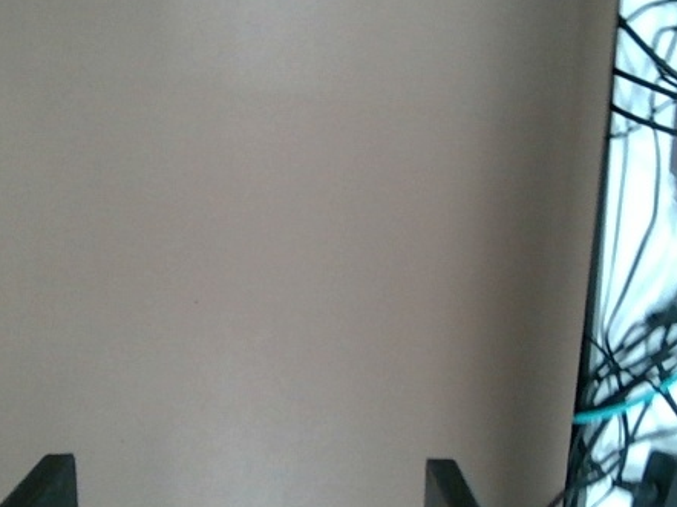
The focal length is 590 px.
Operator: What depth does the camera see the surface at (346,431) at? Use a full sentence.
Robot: Relative to the camera, the surface at (346,431) sits at a depth of 52 cm.
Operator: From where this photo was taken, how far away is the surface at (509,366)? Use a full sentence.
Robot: From where the picture was taken, the surface at (509,366) is about 55 cm away.
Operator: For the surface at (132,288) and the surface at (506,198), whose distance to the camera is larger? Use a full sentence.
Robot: Of the two, the surface at (132,288) and the surface at (506,198), the farther is the surface at (506,198).
